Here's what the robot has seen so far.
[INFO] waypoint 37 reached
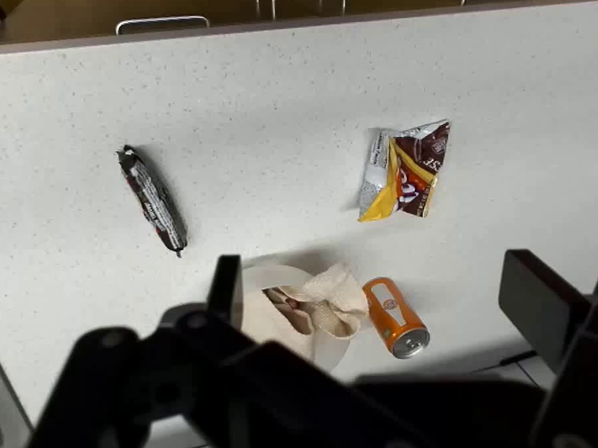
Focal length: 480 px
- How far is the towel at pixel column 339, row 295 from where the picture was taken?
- It's roughly 55.2 centimeters from the lens.
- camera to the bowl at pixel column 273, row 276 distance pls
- The depth is 54.1 centimeters.
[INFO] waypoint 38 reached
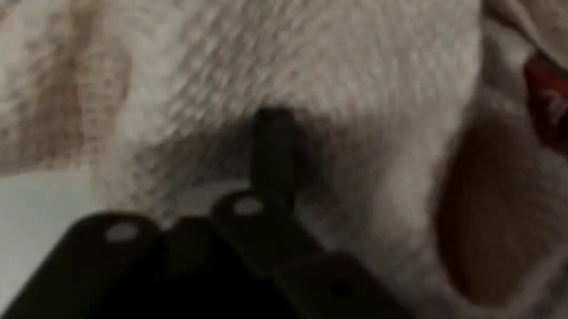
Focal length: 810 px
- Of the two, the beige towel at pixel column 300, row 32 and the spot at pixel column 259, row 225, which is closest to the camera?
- the spot at pixel column 259, row 225
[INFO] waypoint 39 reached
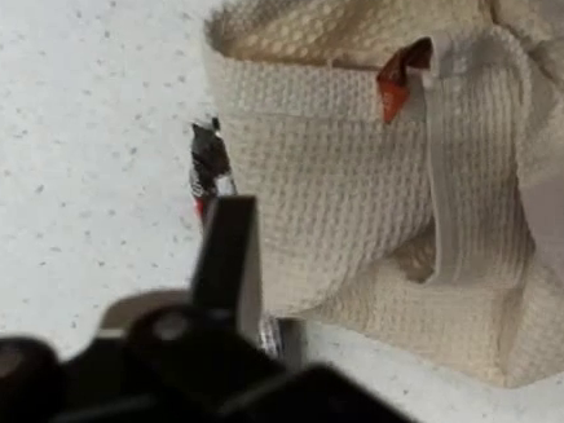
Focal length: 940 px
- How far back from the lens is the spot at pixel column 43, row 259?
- Maybe 38.6 centimeters.
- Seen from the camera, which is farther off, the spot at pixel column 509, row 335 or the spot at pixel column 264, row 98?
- I'd go with the spot at pixel column 509, row 335.
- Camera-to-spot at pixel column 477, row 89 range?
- Roughly 33.0 centimeters.
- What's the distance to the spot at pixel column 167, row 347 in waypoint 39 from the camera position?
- 11.0 centimeters.
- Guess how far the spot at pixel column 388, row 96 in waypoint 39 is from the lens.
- About 32.9 centimeters.
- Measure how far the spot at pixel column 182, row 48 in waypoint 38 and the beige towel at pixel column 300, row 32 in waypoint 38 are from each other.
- Approximately 2.3 centimeters.
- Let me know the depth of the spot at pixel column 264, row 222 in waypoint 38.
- The camera is 11.7 centimeters from the spot at pixel column 264, row 222 in waypoint 38.
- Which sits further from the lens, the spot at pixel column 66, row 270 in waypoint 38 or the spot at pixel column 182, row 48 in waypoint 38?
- The spot at pixel column 182, row 48 in waypoint 38, by depth.
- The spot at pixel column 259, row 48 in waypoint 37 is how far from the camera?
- About 46.3 centimeters.
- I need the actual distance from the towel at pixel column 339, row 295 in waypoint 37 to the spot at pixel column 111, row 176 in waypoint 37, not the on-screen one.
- Around 27.9 centimeters.
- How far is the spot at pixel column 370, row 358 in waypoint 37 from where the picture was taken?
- That's 78.3 centimeters.
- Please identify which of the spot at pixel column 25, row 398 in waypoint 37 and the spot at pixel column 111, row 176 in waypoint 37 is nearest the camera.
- It looks like the spot at pixel column 111, row 176 in waypoint 37 is nearer.
